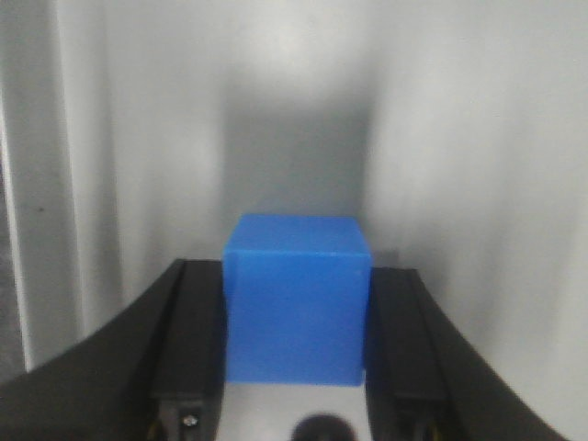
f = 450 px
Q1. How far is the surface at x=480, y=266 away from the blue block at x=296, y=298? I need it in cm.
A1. 6.8 centimetres

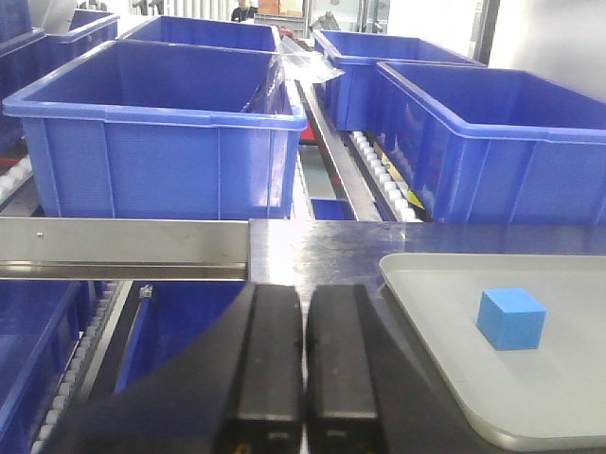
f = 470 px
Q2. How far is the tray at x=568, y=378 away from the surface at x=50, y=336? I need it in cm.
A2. 95.1 centimetres

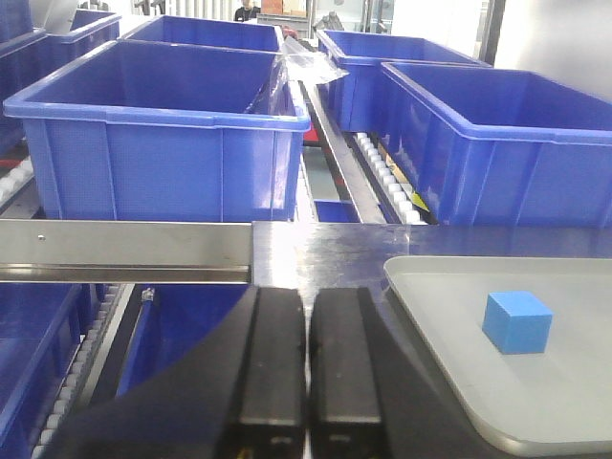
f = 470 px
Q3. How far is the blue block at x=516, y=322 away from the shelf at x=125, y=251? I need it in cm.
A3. 47.3 centimetres

